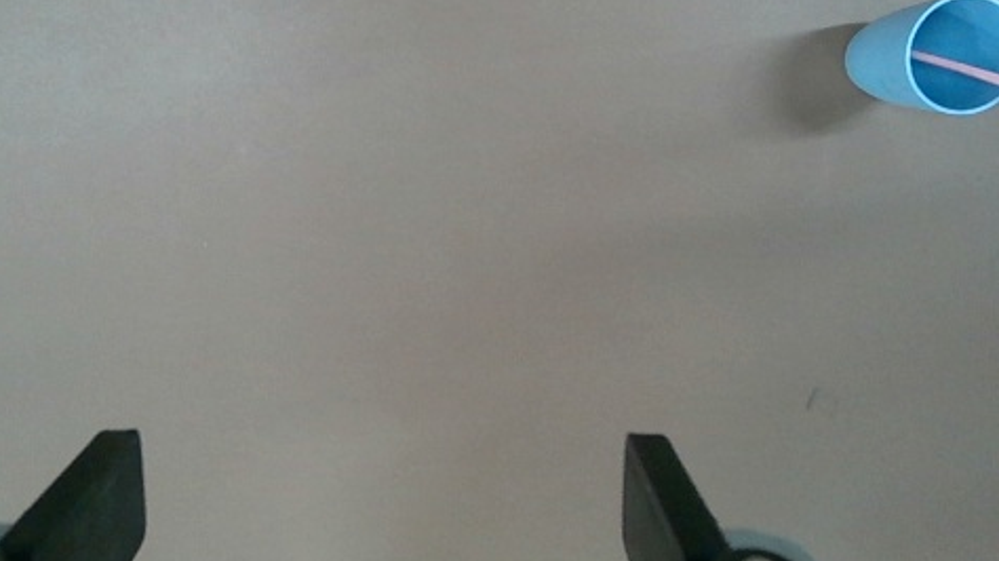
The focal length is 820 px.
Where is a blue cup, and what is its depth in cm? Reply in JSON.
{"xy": [972, 28], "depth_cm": 54.2}
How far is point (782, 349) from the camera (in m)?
0.653
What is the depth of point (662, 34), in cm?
62.1
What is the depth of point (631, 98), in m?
0.627
